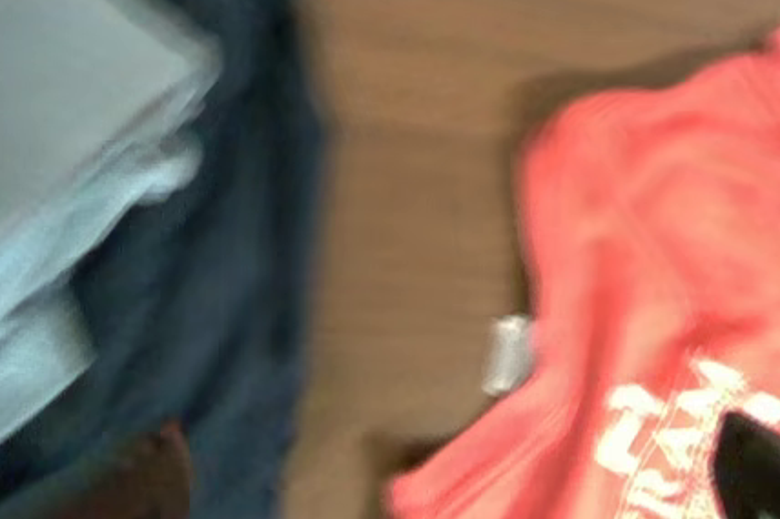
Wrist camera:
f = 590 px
(1) The grey garment seen at [41, 77] doesn't move. Which way, right or left, does the navy garment seen at [190, 286] need to travel in the image to reach it?
Solution: Left
(2) With respect to the picture, does the grey garment seen at [41, 77] head down or up to reach the navy garment seen at [190, 286]?
Solution: Down
(3) would the gripper's fingertips end up short of the grey garment seen at [41, 77] after going 19 cm forward?
Solution: No
